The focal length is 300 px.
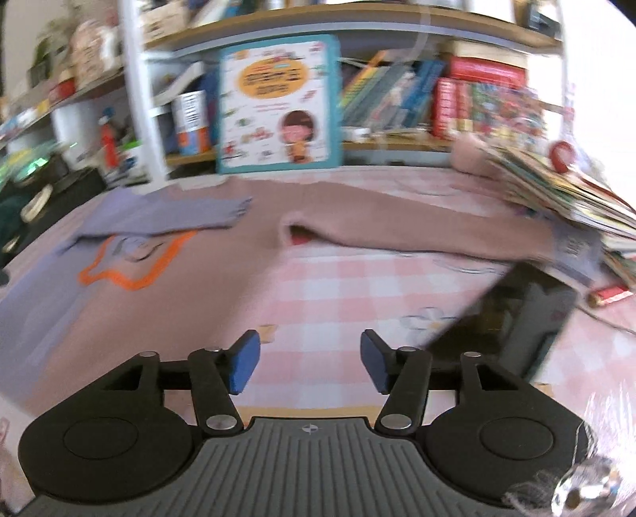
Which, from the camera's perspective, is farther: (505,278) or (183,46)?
(183,46)

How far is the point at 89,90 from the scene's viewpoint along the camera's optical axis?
0.539 m

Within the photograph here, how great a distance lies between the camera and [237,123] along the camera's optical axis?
540mm

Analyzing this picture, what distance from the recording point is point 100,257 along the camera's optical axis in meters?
0.311

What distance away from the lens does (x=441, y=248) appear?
0.277 m

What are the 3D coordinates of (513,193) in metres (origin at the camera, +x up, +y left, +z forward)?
(0.107, -0.305, 0.355)

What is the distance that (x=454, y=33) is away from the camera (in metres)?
0.434

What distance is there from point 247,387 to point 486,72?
722mm

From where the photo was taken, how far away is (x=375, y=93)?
1.774ft

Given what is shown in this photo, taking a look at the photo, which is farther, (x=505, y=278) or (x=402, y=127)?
(x=402, y=127)

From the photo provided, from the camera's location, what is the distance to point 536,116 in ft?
1.477

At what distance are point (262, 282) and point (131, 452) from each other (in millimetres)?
203

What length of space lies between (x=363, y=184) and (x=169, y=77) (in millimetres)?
613

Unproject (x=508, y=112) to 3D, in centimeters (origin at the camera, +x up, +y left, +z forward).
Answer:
(32.6, -42.8, 46.4)

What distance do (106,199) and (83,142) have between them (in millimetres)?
581

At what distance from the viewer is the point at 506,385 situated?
65 mm

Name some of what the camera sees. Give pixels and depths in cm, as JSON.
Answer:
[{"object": "sweater", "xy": [167, 278], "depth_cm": 26.3}, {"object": "tablecloth", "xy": [350, 286], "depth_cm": 24.5}]

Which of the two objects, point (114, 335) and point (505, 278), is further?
point (505, 278)
